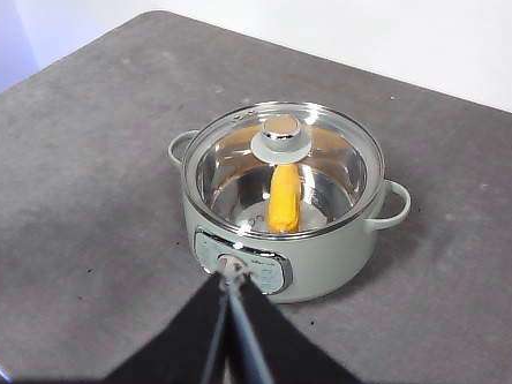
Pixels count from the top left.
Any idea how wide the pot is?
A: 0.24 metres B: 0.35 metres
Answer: A
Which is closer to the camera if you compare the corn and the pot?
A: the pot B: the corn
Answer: A
